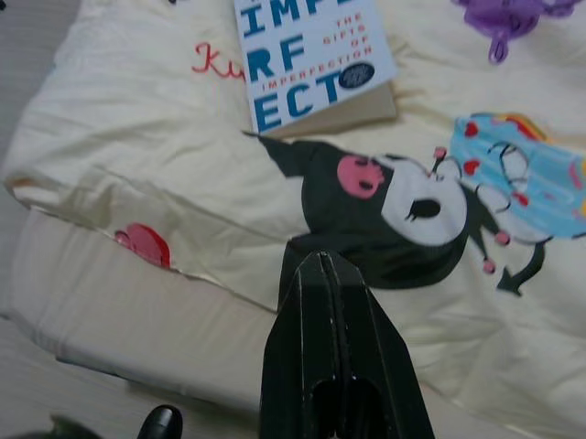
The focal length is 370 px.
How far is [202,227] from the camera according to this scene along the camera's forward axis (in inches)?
11.99

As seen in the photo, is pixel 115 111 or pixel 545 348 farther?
pixel 115 111

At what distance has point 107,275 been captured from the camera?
13.97 inches

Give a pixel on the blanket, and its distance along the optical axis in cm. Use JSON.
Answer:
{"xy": [182, 175], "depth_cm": 30.0}

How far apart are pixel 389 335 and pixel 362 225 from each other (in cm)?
21.3

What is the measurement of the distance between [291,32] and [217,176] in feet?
0.61

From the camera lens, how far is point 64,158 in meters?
0.34

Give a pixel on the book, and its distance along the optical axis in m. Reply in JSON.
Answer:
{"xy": [306, 58], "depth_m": 0.362}

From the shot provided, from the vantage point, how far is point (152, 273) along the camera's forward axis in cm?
35.0

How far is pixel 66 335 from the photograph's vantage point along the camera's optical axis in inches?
13.69

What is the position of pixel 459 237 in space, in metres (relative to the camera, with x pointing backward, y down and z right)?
(-0.274, 0.014, 0.118)

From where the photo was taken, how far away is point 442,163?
31.5 cm

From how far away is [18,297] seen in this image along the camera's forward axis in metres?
0.36

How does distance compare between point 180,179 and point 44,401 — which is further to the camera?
point 44,401

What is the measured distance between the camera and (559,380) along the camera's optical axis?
261 mm

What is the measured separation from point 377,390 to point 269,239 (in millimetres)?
229

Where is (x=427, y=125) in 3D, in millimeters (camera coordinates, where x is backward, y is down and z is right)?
(-343, -85, 119)

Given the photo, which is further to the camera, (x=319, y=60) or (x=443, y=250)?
(x=319, y=60)

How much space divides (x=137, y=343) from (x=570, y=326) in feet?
1.12
